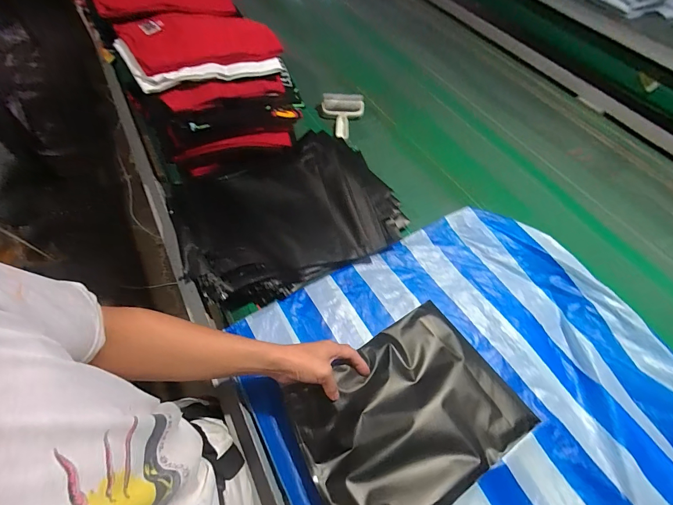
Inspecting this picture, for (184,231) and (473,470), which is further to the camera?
(184,231)

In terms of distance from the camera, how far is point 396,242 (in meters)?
0.711

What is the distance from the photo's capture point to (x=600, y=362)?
56.9 centimetres

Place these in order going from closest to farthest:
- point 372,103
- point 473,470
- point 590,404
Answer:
point 473,470
point 590,404
point 372,103

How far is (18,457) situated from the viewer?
0.608 feet

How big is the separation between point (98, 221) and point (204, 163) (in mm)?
1403

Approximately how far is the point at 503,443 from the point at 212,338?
18.19 inches

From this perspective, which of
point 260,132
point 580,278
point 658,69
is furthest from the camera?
point 658,69

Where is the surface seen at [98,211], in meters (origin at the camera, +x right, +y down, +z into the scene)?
(-1.260, -0.217, 1.765)

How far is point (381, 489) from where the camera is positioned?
0.456 metres

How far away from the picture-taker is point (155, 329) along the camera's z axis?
1.361 ft

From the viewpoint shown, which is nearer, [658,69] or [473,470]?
[473,470]

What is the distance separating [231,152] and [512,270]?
0.657m

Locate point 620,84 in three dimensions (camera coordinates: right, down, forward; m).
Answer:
(1.182, -0.698, 1.388)

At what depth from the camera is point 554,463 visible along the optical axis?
508 millimetres

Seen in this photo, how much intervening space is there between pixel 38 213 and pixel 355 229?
1.860 metres

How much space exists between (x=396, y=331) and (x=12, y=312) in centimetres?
50.6

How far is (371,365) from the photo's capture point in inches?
21.67

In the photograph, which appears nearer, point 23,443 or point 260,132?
point 23,443

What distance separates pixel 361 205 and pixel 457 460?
0.480 m

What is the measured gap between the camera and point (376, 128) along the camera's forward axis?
0.925 m

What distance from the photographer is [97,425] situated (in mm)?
241

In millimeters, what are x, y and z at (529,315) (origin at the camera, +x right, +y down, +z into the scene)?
(369, 120, 636)
